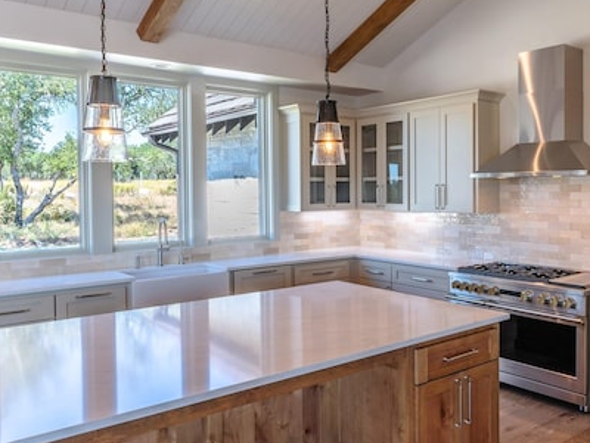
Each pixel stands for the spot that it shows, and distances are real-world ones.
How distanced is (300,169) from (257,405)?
3185mm

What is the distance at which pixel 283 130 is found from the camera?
5.71 meters

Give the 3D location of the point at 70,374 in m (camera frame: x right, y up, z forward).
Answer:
(-0.76, -0.52, 2.04)

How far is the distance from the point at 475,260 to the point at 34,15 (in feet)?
13.2

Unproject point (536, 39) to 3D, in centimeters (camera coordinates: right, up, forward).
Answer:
(203, 154, 450)

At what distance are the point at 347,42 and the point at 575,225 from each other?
2.70 metres

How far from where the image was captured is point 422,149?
16.8ft

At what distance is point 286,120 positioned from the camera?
18.6ft

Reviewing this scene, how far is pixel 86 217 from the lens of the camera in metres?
4.79

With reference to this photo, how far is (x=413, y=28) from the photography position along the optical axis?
5.35 meters

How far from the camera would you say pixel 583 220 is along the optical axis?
13.8 ft

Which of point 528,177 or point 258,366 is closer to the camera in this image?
point 258,366

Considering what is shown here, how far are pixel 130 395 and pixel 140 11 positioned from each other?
335 cm

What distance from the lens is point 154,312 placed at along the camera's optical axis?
2.97 meters

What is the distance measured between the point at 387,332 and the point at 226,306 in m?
0.98

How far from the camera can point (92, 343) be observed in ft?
7.90

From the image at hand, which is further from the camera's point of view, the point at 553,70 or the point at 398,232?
the point at 398,232

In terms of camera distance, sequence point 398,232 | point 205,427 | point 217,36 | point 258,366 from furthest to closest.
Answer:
point 398,232
point 217,36
point 205,427
point 258,366

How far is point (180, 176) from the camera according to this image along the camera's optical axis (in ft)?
17.3

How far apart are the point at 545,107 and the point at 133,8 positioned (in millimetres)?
3207

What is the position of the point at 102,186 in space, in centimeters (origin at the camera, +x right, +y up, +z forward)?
(-155, 29, 480)

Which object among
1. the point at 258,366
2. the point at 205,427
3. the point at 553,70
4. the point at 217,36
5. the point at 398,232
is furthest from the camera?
the point at 398,232

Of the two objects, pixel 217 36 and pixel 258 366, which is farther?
pixel 217 36
